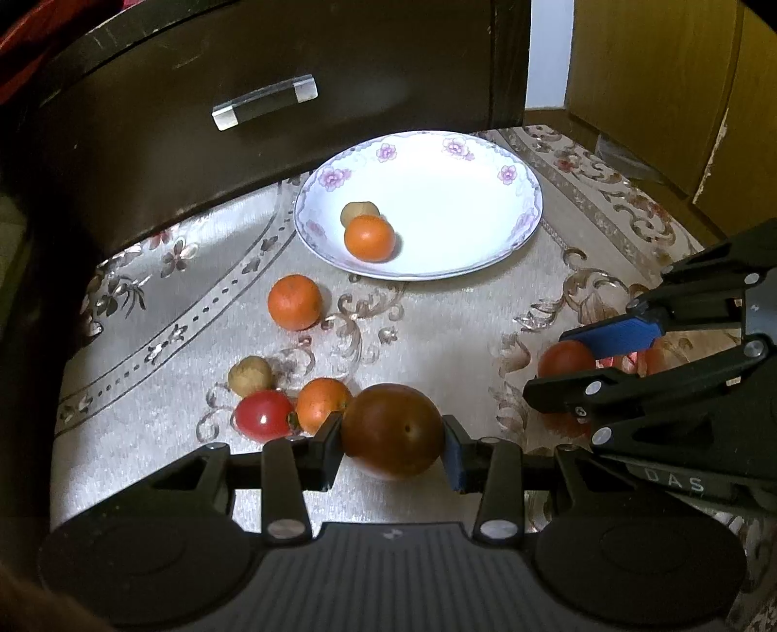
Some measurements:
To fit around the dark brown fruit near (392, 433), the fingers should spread 3.8 cm.
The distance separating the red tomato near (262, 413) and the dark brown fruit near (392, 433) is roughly 8.3 cm.
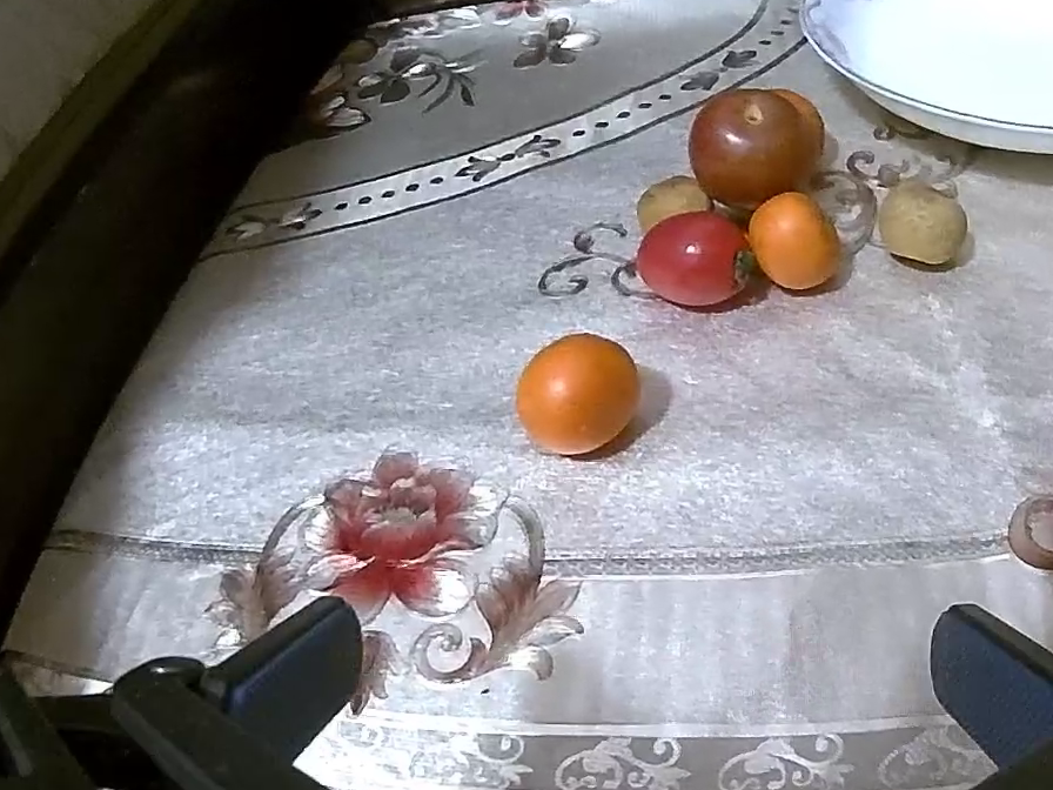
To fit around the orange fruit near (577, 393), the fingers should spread 3.4 cm.
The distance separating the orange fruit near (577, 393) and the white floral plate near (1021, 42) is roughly 26.9 cm.
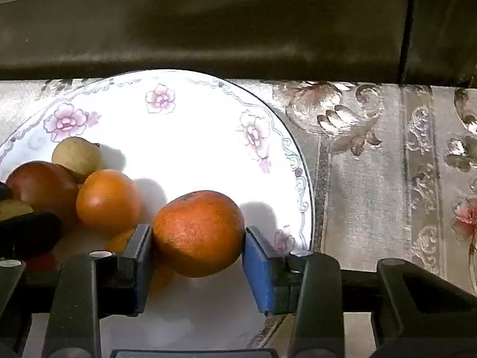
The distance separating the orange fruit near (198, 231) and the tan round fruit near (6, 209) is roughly 8.3 cm.
